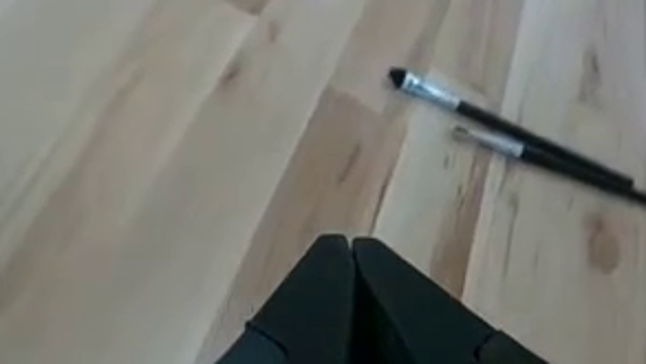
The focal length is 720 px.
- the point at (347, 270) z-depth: 9.3 centimeters
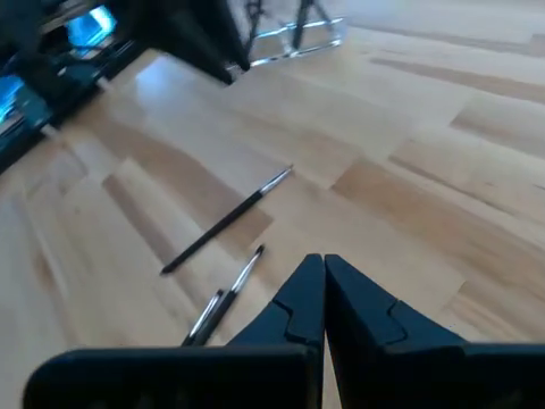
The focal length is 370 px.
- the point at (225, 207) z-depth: 32.0 centimeters
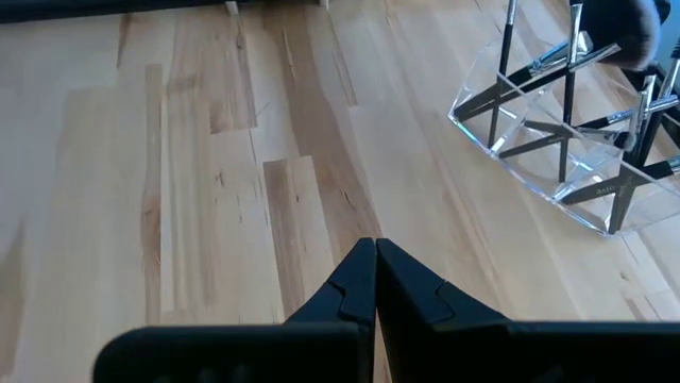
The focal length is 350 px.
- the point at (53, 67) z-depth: 33.8 centimeters
